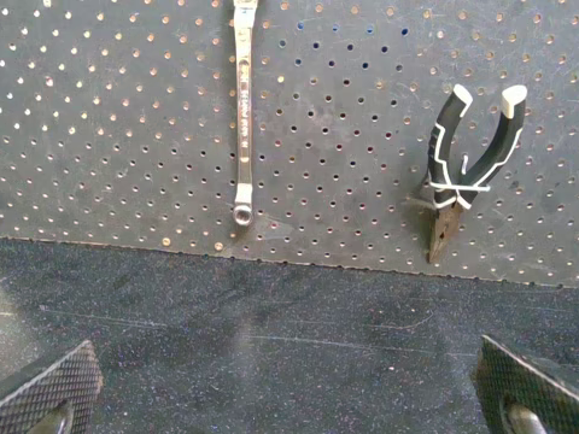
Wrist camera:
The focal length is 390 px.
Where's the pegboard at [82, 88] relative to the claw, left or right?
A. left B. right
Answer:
A
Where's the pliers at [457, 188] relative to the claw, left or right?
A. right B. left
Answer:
A
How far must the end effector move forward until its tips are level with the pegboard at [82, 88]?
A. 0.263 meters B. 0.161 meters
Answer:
A
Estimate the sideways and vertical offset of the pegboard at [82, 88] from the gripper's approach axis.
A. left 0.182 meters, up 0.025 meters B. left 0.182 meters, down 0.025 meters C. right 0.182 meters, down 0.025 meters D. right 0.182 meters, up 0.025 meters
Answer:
A
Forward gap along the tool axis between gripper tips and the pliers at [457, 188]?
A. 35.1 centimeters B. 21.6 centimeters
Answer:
B
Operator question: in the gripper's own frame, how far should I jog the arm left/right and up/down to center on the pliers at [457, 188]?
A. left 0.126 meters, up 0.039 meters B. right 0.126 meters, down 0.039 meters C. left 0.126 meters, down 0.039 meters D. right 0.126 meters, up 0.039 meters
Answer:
B
